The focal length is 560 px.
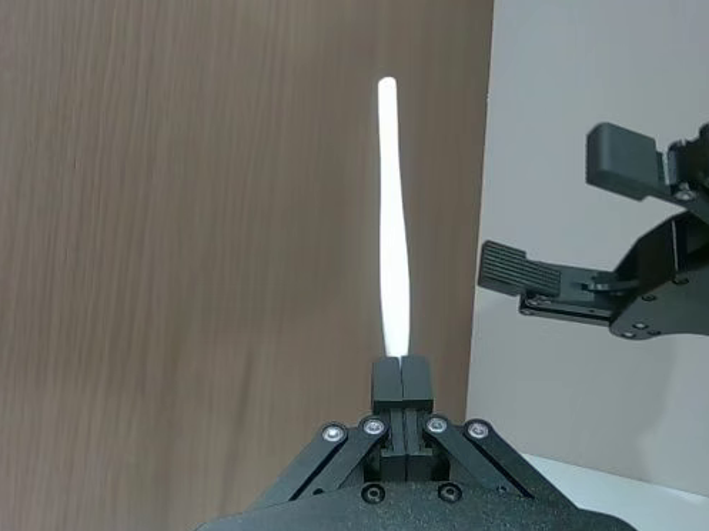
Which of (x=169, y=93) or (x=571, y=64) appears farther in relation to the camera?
(x=571, y=64)

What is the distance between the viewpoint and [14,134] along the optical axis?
0.950ft

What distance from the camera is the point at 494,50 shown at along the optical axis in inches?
31.19

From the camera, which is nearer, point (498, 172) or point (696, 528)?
point (696, 528)

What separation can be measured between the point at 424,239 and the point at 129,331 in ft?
1.303

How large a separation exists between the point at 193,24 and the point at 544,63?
1.781ft

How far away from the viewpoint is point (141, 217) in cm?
35.6

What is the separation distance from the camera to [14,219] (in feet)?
0.966

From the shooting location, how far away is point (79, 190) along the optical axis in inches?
12.63

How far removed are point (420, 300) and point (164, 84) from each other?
0.407 metres

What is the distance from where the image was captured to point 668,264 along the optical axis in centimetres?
18.4

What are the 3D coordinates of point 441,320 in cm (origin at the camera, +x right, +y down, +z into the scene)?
(11.4, 7.1, 73.1)

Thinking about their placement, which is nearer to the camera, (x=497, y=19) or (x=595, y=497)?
(x=595, y=497)

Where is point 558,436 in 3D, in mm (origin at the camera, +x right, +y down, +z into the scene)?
(276, 230, 750)

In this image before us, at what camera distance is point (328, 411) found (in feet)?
1.782

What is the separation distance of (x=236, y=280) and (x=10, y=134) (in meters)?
0.182

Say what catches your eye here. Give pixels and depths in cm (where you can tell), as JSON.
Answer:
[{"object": "wood wall", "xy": [139, 191], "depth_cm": 35.3}, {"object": "straw", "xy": [393, 221]}]

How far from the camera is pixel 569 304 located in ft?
0.755
